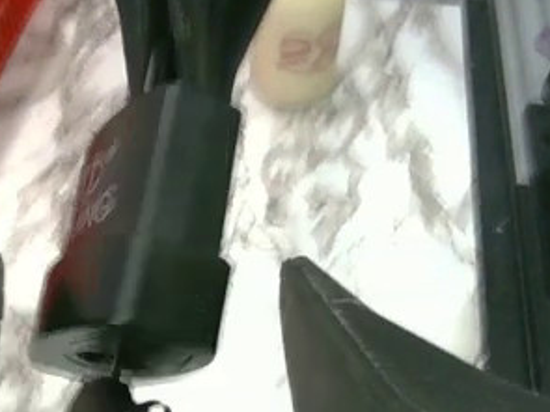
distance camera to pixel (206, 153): 15 cm
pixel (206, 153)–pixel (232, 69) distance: 8 cm
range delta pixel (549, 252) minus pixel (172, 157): 44 cm
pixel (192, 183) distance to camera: 14 cm
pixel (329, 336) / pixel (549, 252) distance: 51 cm
